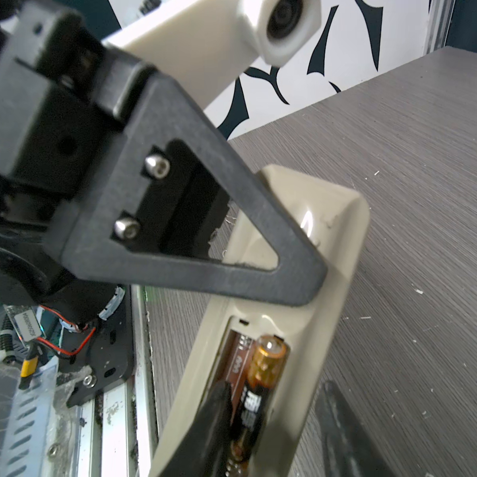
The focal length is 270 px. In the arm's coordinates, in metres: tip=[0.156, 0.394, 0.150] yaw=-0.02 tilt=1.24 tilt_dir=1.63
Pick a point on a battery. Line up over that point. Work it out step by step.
Battery: at (271, 350)
Going straight down, the gripper lands at: (273, 394)
Gap right in the picture ≈ 0.003 m
Gap up in the picture ≈ 0.007 m
Picture right, in the arm's axes = (cos(yaw), sin(yaw)) = (cos(-0.02), sin(-0.02)) = (1.000, -0.020)
Picture up, in the arm's axes = (-sin(yaw), cos(yaw)) = (0.020, 1.000)
Move = gap right * picture right + gap up * picture up = 0.003 * (1.000, -0.020) + 0.007 * (0.020, 1.000) = (0.003, 0.007) m
Target = tip + move = (0.156, 0.394) + (0.003, 0.007) = (0.159, 0.401) m
Distance to move = sqrt(0.003^2 + 0.007^2) = 0.008 m
Lined up already (within 0.02 m)? 0.008 < 0.02, so yes
